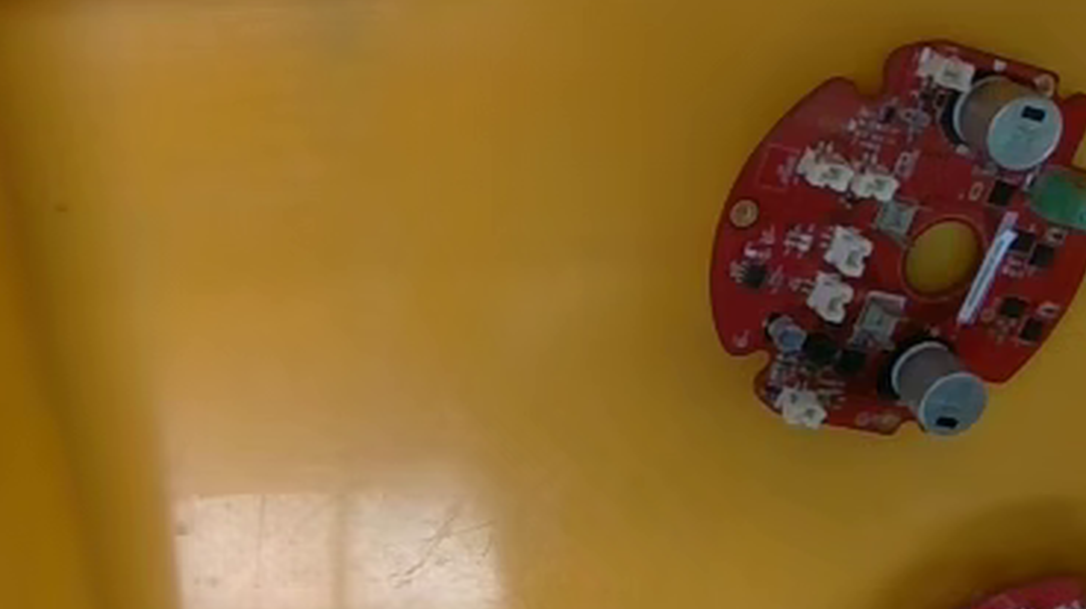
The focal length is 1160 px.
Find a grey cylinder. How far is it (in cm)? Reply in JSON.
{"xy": [1008, 125], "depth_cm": 22.8}
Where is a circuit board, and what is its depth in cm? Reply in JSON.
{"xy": [816, 242], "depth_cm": 24.9}
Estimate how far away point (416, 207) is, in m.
0.260
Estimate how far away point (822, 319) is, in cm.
25.5
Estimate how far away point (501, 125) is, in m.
0.254
